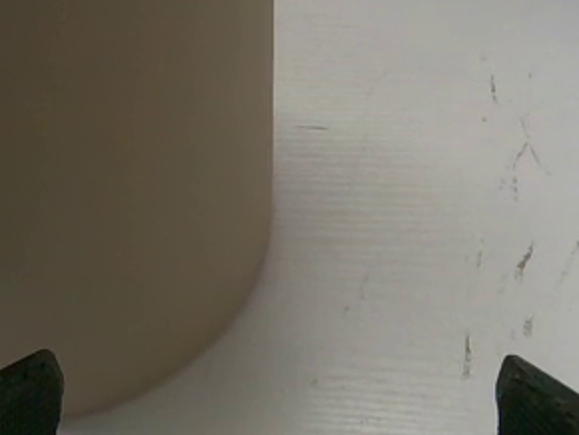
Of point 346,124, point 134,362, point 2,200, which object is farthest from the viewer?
point 346,124

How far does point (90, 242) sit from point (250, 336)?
0.11 metres

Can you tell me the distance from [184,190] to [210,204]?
0.02 m

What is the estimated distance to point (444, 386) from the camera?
254 mm

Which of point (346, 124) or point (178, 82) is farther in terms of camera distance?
point (346, 124)

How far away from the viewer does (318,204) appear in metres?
0.29

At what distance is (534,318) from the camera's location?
0.27 m

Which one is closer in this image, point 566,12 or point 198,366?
point 198,366

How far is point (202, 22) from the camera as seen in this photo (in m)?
0.15

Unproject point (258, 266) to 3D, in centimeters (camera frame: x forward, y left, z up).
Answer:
(27.4, 1.1, -1.7)

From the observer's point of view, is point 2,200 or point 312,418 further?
point 312,418

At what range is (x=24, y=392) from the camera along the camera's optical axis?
0.13 meters

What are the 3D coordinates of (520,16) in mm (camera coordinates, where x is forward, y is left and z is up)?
(344, -100, 86)

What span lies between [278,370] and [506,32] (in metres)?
0.18

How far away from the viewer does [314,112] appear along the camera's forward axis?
1.047 feet

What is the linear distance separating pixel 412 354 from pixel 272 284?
2.16 inches

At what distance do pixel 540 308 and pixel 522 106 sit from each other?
0.09 metres

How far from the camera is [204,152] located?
18.2 centimetres

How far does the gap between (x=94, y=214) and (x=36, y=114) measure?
35mm

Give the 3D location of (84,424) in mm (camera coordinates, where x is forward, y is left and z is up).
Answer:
(251, 67, -67)

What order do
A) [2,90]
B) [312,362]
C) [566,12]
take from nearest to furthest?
[2,90] → [312,362] → [566,12]

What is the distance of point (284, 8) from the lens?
351 mm

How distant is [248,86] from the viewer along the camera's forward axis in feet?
0.62
